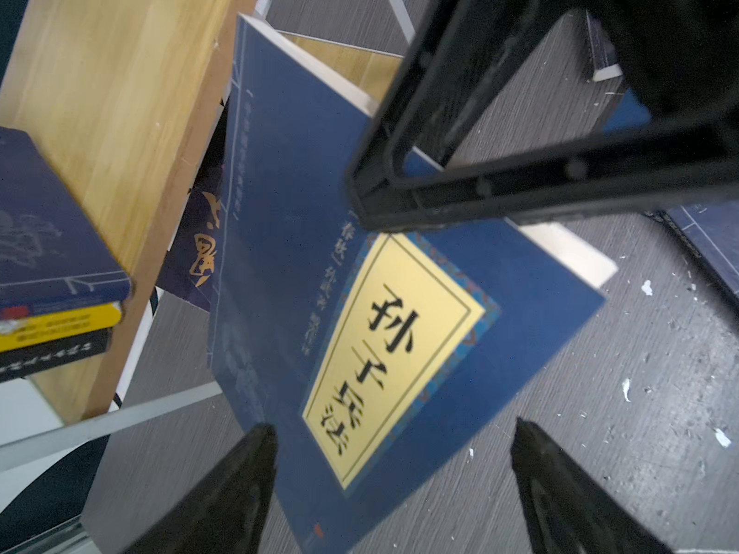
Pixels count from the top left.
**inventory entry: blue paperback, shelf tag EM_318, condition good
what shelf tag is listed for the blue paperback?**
the shelf tag listed is EM_318.

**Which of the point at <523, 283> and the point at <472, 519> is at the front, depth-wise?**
the point at <523, 283>

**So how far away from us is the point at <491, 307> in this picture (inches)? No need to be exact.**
roughly 3 inches

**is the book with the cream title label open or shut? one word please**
shut

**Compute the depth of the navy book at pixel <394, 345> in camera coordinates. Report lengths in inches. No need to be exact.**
roughly 4 inches

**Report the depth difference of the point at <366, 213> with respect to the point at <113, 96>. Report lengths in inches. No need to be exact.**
roughly -3 inches

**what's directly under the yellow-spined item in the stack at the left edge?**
a black item with white lettering

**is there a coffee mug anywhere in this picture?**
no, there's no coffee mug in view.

